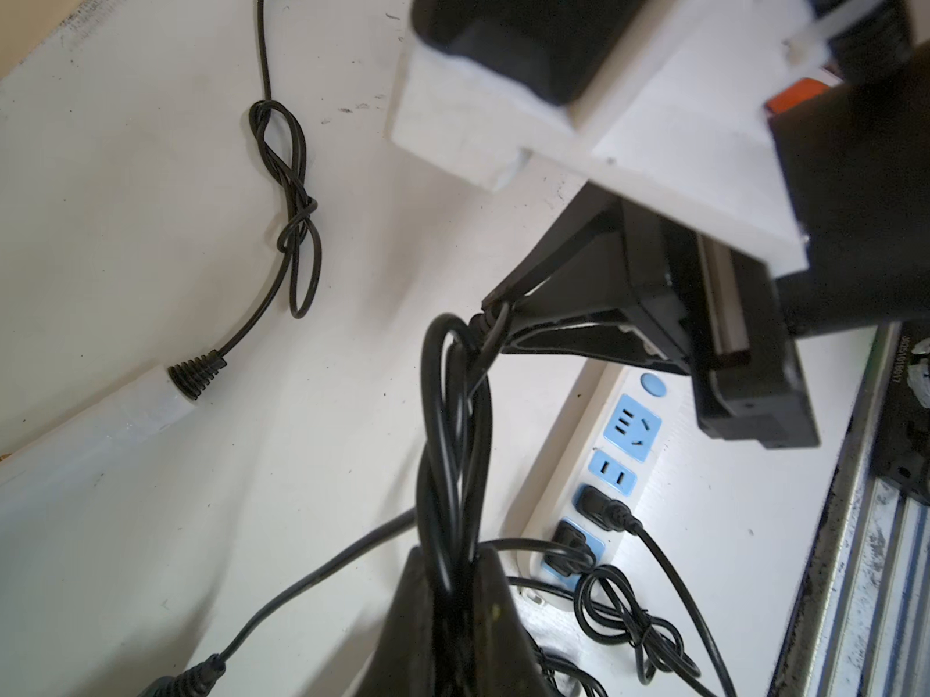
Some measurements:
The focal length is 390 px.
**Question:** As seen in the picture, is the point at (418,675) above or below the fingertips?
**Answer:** below

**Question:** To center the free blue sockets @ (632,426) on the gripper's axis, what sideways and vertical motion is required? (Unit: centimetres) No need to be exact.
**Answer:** right by 12 centimetres; down by 8 centimetres

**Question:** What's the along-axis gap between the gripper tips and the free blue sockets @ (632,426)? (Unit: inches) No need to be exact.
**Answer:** 6 inches

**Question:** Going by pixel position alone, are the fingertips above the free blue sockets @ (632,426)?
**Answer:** no

